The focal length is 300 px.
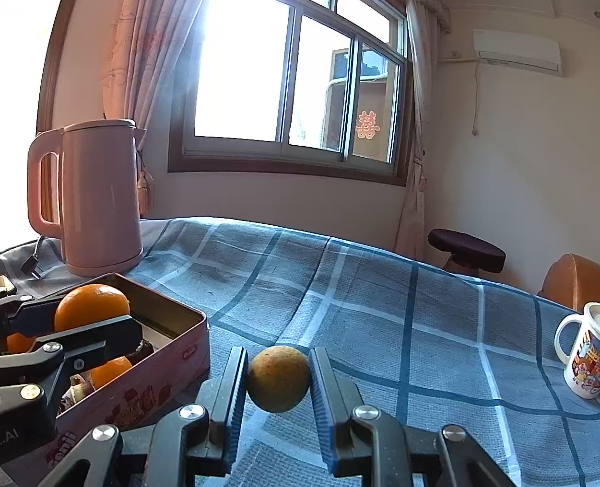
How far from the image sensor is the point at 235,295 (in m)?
0.36

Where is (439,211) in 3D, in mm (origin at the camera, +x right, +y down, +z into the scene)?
(1214, -308, 2367)

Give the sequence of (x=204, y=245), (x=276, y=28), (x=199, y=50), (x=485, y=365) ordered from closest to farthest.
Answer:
(x=485, y=365) → (x=204, y=245) → (x=199, y=50) → (x=276, y=28)

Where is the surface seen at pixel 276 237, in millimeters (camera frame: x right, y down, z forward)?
(-35, -10, 444)

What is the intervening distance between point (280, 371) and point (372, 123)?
7.366 ft

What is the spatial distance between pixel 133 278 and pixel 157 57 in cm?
89.5

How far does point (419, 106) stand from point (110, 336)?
2432 mm

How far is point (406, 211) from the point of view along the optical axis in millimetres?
2314

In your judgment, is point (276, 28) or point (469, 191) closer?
point (276, 28)

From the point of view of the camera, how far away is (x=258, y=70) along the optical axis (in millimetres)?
1313

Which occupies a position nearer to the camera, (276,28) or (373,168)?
(276,28)

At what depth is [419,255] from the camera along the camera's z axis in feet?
7.73

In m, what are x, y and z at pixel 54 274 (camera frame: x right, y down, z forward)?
(-0.375, 0.035, 0.335)

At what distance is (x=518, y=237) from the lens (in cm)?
186.6

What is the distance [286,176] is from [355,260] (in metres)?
1.18

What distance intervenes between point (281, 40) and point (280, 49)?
5.9 cm

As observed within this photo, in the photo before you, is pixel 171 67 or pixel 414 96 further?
pixel 414 96

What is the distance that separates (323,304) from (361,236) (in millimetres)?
1807

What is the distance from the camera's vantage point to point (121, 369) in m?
0.17

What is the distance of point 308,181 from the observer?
1620 mm

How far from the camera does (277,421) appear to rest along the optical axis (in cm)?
18.2

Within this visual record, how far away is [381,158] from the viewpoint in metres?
2.22

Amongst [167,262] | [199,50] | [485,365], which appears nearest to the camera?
[485,365]
